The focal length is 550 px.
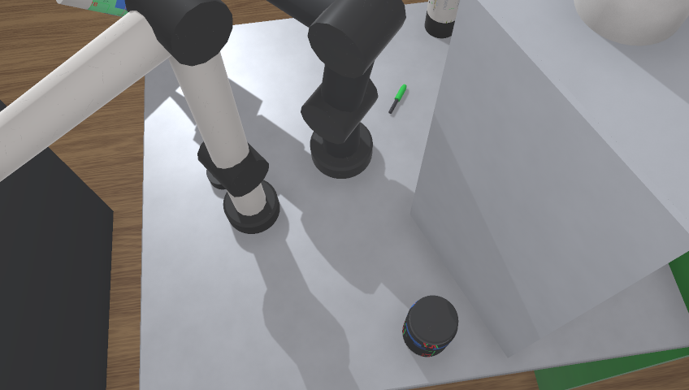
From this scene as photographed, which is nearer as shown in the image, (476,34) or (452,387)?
(476,34)

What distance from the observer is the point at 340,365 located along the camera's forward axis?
0.762m

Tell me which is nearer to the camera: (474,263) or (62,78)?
(62,78)

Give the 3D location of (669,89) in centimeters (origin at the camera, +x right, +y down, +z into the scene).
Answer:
(23.1, -7.5, 38.8)

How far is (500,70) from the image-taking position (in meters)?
0.443

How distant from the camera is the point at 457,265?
2.523 feet

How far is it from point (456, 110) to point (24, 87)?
1.820 metres

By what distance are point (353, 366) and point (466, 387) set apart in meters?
0.794

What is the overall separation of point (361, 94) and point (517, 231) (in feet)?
0.915

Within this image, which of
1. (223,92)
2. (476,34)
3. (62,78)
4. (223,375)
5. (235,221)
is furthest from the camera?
(235,221)

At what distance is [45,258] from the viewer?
4.041 feet

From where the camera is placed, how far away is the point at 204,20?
0.459 metres

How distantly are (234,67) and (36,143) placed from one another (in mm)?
515

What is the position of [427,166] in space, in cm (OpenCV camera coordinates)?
(10.5, -3.5, 69.1)

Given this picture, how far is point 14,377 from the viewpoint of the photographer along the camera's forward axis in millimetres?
1057

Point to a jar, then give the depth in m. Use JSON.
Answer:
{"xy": [430, 326], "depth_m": 0.685}

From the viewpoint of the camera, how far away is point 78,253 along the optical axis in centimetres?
140.0

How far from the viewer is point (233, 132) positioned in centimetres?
62.5
